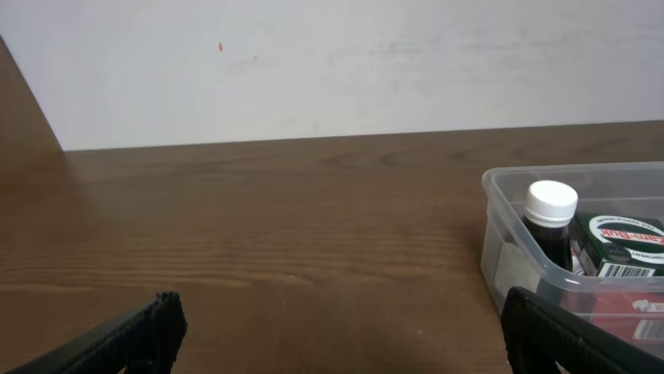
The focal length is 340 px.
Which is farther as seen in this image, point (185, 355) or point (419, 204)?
point (419, 204)

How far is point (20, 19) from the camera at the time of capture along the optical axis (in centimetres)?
53.6

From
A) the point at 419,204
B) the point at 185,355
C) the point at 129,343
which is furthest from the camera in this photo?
the point at 419,204

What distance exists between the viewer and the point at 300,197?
45.7 centimetres

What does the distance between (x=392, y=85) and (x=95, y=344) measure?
1.852ft

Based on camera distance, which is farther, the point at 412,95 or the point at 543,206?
the point at 412,95

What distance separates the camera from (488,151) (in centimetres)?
53.6

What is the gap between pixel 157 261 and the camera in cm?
36.7

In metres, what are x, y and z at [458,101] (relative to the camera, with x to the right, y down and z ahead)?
(0.213, -0.149, 0.580)

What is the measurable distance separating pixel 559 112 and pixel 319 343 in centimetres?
57.3

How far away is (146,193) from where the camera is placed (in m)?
0.494

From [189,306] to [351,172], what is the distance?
28.6cm

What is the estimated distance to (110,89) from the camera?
1.938 feet

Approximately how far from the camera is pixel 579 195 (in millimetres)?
298

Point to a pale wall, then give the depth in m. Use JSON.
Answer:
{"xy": [332, 62], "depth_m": 0.554}

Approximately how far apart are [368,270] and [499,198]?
141mm

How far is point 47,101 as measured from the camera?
0.605 meters

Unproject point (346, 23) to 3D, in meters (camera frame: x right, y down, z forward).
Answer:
(0.018, -0.256, 0.523)
